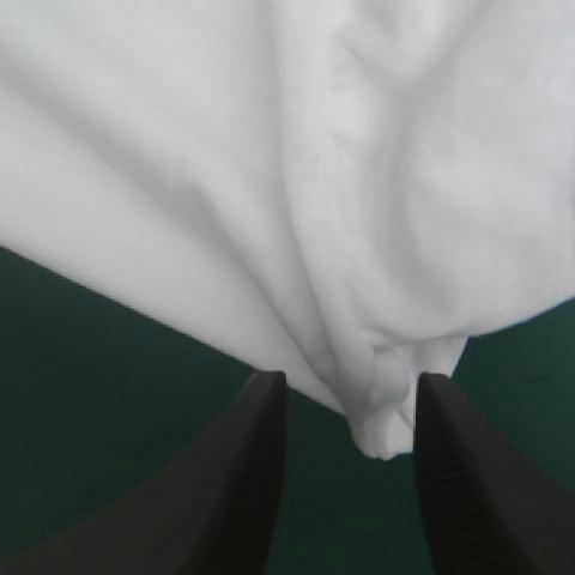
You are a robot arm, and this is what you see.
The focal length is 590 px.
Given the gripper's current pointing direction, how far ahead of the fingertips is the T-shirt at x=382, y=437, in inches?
roughly 1.8 in
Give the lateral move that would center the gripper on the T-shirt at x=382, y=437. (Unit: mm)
right 10 mm
